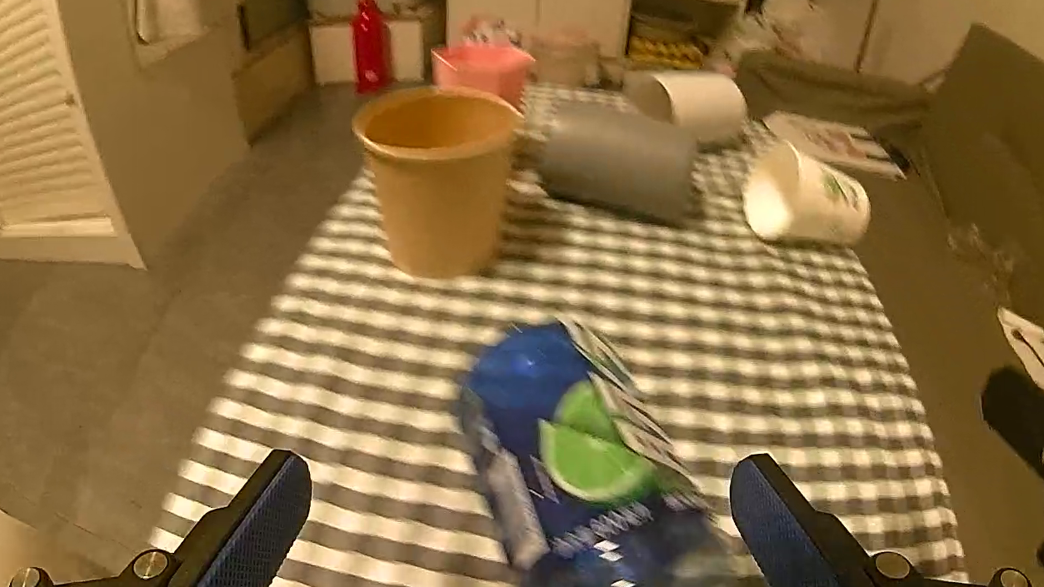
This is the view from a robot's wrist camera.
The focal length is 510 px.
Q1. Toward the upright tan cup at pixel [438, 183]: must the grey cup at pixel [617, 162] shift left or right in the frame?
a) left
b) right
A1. a

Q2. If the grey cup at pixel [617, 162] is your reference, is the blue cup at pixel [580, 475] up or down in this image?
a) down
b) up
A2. a

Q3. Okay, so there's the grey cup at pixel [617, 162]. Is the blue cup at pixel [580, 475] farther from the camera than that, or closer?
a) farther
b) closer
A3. b

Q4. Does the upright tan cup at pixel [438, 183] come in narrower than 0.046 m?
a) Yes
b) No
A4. b

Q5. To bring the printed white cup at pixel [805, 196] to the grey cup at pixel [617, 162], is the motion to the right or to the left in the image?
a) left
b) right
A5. a

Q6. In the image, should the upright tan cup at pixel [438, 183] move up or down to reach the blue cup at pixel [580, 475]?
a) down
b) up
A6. a

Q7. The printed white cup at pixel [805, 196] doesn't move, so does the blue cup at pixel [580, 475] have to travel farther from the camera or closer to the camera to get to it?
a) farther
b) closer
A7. a

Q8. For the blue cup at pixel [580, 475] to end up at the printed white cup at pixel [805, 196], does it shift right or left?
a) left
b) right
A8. b

